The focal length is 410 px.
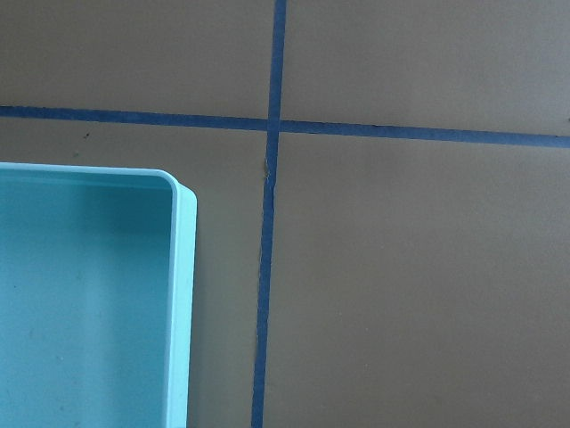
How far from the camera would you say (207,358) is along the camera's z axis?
36.7 cm

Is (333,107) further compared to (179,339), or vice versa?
(333,107)

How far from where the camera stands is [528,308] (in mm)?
371

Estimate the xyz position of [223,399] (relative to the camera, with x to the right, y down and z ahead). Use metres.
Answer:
(-0.056, 0.167, 0.368)

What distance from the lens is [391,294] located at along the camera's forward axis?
36.9 centimetres

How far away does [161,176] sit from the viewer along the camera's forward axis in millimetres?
264

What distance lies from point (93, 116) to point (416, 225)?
30.1 centimetres

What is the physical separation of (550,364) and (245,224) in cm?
30.5

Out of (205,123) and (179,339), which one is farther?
(205,123)

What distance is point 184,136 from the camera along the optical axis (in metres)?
0.362

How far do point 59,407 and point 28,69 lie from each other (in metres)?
0.299

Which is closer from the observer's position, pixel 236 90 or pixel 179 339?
pixel 179 339

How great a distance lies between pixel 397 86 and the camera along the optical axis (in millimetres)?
365

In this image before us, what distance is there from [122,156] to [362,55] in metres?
0.229

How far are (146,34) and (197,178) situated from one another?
134 mm

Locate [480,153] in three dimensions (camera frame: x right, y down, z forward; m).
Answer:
(0.173, -0.052, 0.367)

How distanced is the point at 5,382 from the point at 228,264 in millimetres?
221

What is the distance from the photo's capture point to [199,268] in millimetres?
365

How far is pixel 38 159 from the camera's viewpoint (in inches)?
14.20

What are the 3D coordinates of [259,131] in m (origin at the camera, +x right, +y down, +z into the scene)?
(-0.023, -0.072, 0.363)

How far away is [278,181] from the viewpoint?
36.5 centimetres
